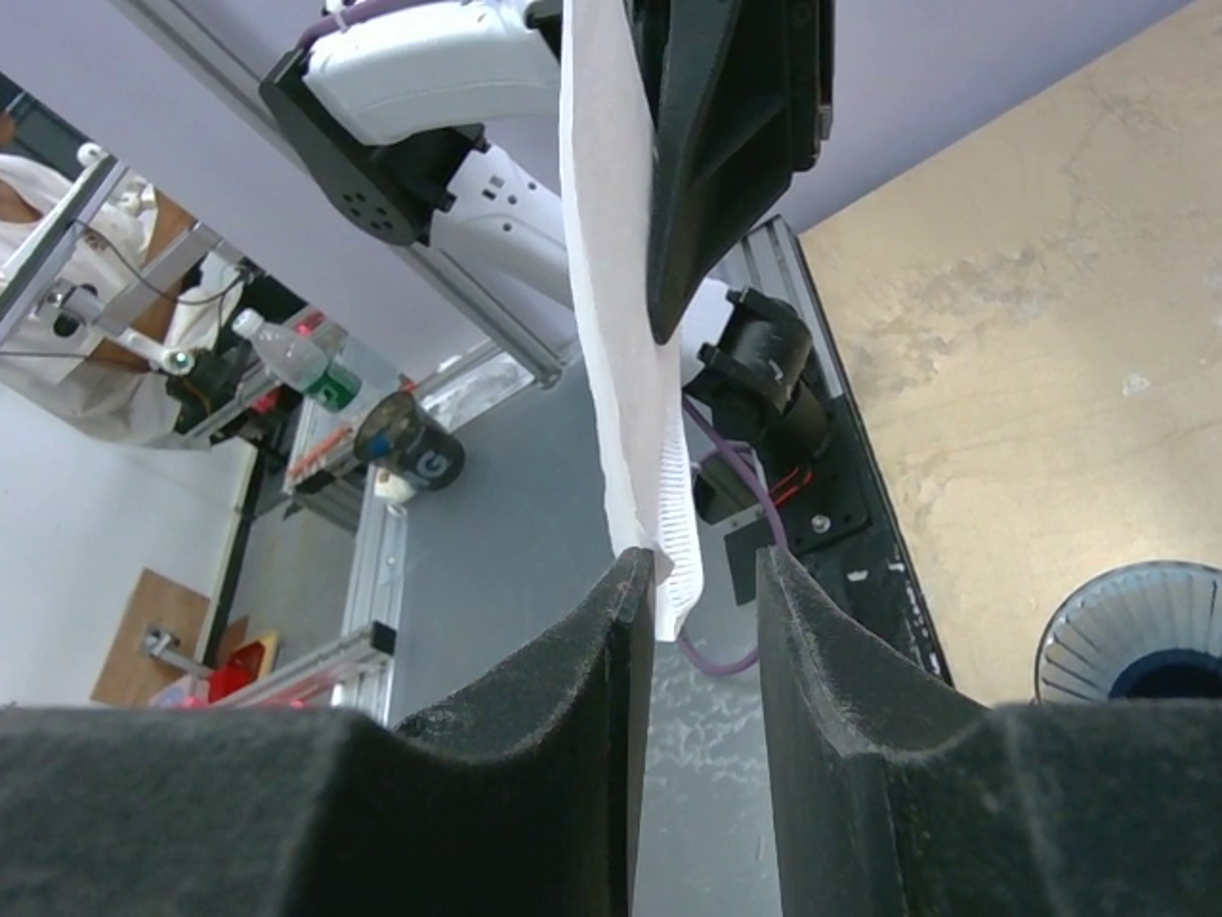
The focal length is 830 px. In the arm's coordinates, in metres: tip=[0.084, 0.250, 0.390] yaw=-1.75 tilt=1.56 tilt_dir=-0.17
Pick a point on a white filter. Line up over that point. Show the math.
White filter: at (632, 367)
Going straight down, the gripper lands at: (1127, 903)
Error right in the picture ≈ -0.011 m
Error up in the picture ≈ 0.045 m
Picture right, in the arm's axes = (cos(yaw), sin(yaw)) = (cos(-1.75), sin(-1.75)) = (-0.178, -0.984)
Picture up, in the arm's axes = (-sin(yaw), cos(yaw)) = (0.984, -0.178)
Move = error right × picture right + error up × picture up = -0.011 × (-0.178, -0.984) + 0.045 × (0.984, -0.178) = (0.046, 0.003) m
Target = tip + move = (0.084, 0.250) + (0.046, 0.003) = (0.130, 0.253) m
Distance to move = √(0.046² + 0.003²) = 0.046 m
Lined up before moving (within 0.02 m)? 0.046 ≥ 0.02, so no
